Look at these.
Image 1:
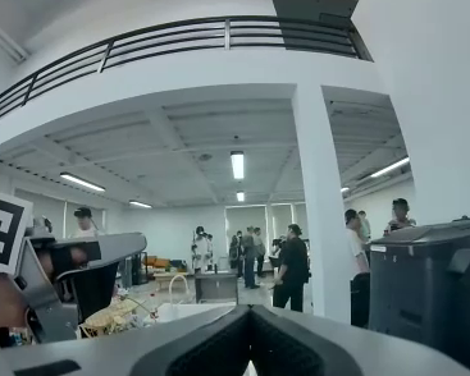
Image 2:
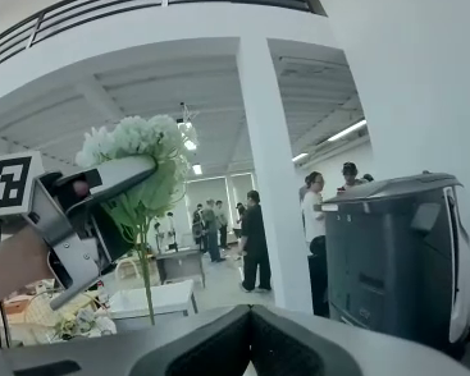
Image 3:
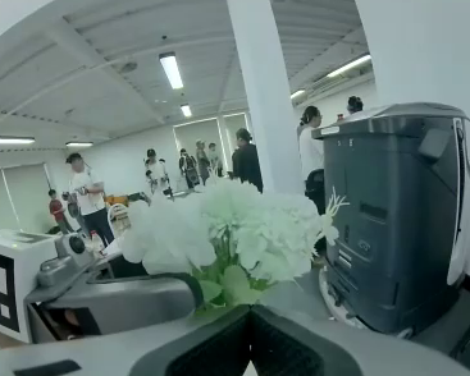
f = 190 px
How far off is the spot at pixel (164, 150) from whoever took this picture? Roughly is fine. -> 16 ft
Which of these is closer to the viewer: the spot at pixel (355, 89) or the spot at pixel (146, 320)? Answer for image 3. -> The spot at pixel (146, 320)
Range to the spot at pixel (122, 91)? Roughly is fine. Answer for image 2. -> 7 ft
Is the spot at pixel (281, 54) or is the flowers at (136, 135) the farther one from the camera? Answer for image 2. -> The spot at pixel (281, 54)
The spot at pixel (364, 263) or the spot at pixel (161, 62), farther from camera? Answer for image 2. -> The spot at pixel (161, 62)
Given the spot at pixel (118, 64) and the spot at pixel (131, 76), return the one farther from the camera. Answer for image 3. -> The spot at pixel (131, 76)
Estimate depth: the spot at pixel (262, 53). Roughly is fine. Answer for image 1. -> 6 ft
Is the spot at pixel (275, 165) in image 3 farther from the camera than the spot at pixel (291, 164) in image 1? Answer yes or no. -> No
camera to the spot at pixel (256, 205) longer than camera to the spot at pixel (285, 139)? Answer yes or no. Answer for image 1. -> Yes
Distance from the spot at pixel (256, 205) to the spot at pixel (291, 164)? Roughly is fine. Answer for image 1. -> 5 ft
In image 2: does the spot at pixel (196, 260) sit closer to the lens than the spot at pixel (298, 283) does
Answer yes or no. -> No
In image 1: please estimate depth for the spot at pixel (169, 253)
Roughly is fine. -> 17 ft
